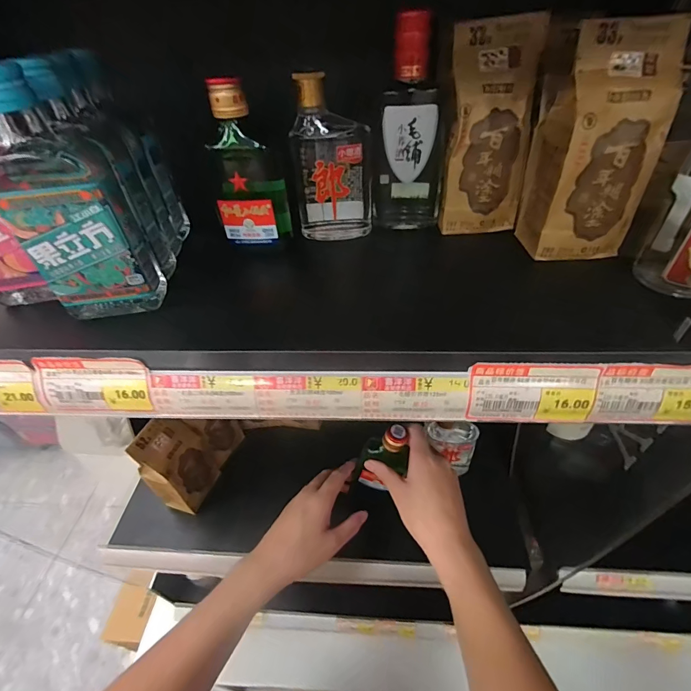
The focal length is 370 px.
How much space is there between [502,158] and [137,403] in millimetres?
328

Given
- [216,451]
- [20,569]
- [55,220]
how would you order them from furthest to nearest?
[20,569] > [216,451] > [55,220]

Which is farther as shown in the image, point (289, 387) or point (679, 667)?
point (679, 667)

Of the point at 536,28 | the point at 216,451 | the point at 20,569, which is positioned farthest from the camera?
the point at 20,569

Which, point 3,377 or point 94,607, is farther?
point 94,607

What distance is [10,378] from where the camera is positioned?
0.754 feet

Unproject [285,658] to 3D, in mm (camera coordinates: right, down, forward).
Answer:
(-158, 825, 960)

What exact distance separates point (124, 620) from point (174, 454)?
77.7cm

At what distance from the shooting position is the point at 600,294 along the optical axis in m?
0.362

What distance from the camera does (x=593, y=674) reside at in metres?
0.655

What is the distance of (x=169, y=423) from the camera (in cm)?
48.0

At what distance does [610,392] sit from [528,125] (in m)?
0.222

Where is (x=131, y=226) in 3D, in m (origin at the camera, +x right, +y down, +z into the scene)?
(-0.145, -0.080, 0.252)

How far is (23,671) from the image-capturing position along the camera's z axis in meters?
1.386

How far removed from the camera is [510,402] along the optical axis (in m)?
0.207

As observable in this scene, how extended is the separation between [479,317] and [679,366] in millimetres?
220

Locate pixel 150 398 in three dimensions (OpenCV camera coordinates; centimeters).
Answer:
(-11.8, 3.2, 22.4)

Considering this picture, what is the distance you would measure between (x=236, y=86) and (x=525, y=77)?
21.2 centimetres

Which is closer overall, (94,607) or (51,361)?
(51,361)

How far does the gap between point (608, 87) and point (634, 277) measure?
17.9 cm

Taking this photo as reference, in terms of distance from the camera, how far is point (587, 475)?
0.511 m

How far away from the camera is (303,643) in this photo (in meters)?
0.966

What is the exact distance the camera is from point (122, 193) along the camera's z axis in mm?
248
